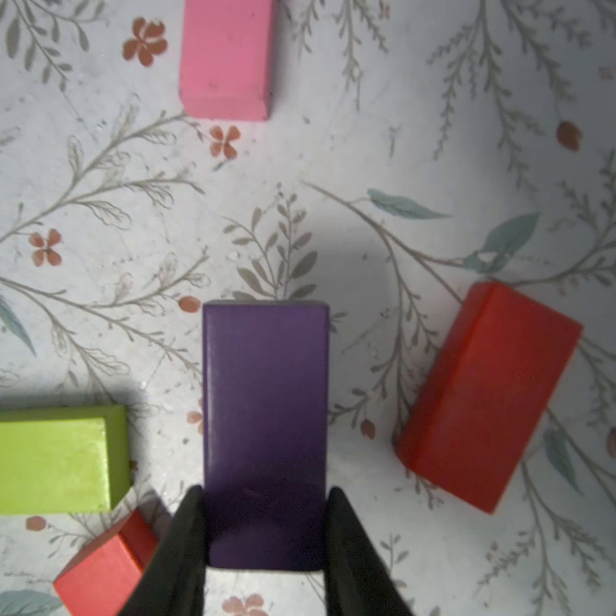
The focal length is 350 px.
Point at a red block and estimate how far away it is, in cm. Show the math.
Position in the image: (505, 353)
Endpoints: (440, 487), (532, 299)
Size in pixels = √((532 - 440)² + (487 - 299)²) = 209 px
Actual size ≈ 5.9 cm
Distance from the camera = focal length × actual size / size in pixels = 350 × 5.9 / 209 = 9.9 cm
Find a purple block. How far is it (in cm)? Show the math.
Position in the image: (265, 340)
Endpoints: (204, 434), (326, 436)
Size in pixels = √((326 - 204)² + (436 - 434)²) = 122 px
Actual size ≈ 2.9 cm
Distance from the camera = focal length × actual size / size in pixels = 350 × 2.9 / 122 = 8.3 cm
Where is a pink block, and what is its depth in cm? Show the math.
Position in the image: (227, 27)
Endpoints: (182, 56), (270, 61)
Size in pixels = √((270 - 182)² + (61 - 56)²) = 88 px
Actual size ≈ 2.8 cm
Distance from the camera = focal length × actual size / size in pixels = 350 × 2.8 / 88 = 11.1 cm
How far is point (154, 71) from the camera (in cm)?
12.7
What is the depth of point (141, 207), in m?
0.127
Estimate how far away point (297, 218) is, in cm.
12.3
